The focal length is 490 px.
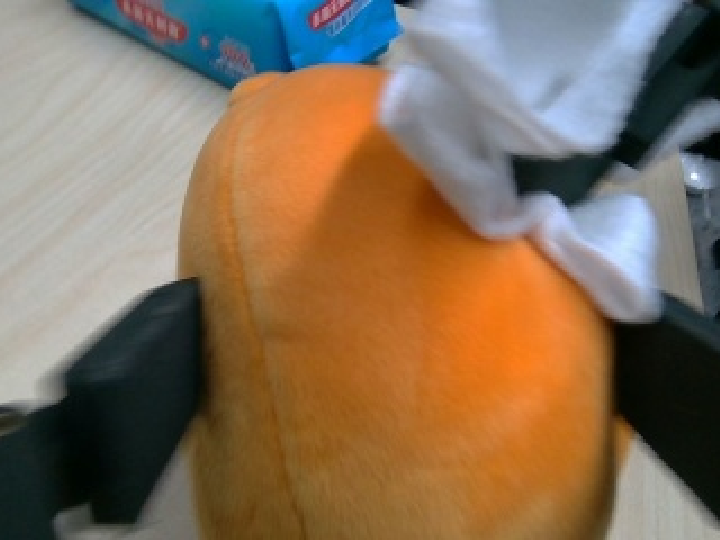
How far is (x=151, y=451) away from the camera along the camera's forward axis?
68mm

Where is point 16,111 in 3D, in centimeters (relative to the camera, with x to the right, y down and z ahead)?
(-18.4, -8.5, 26.0)

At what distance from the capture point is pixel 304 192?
0.076m

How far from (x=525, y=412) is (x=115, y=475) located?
60 mm

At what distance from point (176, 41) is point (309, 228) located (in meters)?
0.276

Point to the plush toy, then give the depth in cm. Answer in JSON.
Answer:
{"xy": [390, 338], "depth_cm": 6.9}

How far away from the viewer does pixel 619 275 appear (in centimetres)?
7.1

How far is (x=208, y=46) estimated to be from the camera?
283mm

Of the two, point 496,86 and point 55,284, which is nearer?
point 496,86

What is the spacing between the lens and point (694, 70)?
80 millimetres

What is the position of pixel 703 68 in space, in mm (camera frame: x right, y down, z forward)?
(57, -33, 80)

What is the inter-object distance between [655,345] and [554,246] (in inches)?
0.86

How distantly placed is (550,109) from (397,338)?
0.038 meters

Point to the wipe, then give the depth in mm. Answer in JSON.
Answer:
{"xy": [525, 91], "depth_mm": 66}

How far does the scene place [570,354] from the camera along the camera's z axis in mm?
83

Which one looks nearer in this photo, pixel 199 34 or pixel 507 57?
pixel 507 57

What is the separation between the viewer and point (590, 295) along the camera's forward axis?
0.249 ft

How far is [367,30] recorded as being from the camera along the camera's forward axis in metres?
0.309

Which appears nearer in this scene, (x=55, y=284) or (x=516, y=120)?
(x=516, y=120)
